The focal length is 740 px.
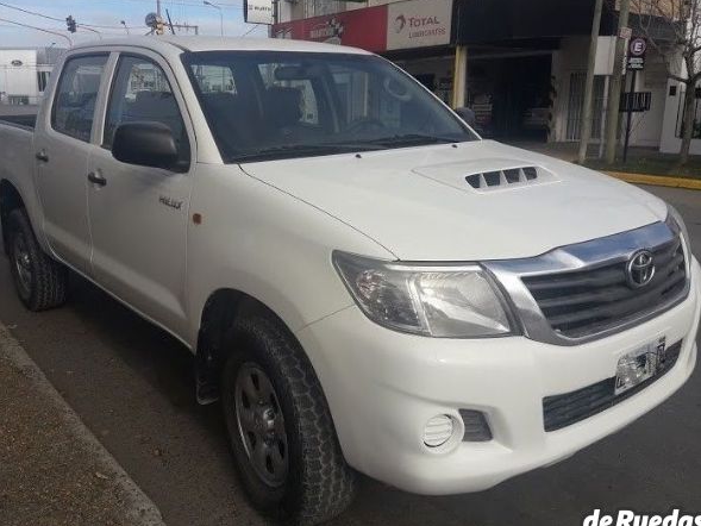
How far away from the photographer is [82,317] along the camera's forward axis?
5.35 m

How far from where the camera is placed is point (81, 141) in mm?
4337

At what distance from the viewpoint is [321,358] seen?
2399 millimetres

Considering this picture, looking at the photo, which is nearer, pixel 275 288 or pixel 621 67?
pixel 275 288

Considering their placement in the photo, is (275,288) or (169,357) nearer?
(275,288)

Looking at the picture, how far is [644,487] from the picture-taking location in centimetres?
317

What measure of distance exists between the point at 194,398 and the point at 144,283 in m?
0.77

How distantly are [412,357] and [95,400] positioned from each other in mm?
2421

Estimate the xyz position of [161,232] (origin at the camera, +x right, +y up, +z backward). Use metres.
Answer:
(-0.87, 0.14, -3.40)

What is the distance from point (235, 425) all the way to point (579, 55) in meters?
21.5

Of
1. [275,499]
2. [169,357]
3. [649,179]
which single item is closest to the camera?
[275,499]

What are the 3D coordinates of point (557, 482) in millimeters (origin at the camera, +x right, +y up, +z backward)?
(892, -946, -3202)

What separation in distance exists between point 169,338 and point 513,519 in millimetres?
2762

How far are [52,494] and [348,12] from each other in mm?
24394

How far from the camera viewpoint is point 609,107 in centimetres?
1657

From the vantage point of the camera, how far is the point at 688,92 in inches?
599

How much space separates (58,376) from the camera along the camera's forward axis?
14.1ft

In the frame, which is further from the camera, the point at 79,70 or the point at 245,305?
the point at 79,70

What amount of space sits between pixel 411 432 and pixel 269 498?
86 cm

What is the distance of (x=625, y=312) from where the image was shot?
8.46 ft

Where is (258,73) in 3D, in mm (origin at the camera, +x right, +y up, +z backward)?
(-462, 956, -3725)

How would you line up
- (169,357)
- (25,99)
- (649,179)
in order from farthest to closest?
(25,99)
(649,179)
(169,357)

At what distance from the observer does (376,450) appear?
2316 millimetres
